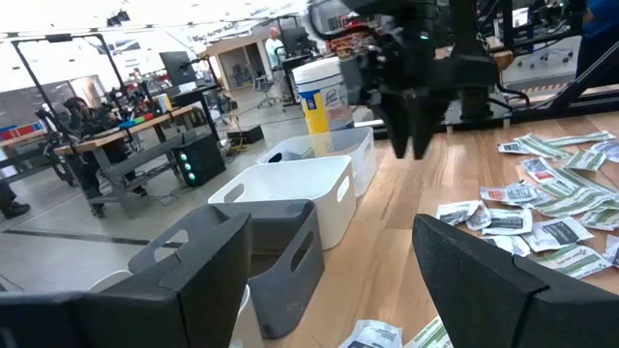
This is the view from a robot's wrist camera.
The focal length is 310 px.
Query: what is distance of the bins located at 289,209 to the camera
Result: 39.2 centimeters.
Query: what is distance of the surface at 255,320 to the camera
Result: 26.0 centimeters.
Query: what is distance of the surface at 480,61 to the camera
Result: 30.0 centimeters.
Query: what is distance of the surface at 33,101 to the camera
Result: 474.4 centimeters.
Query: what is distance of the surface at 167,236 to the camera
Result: 40.2 centimeters.
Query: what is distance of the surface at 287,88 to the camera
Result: 561.2 centimeters.
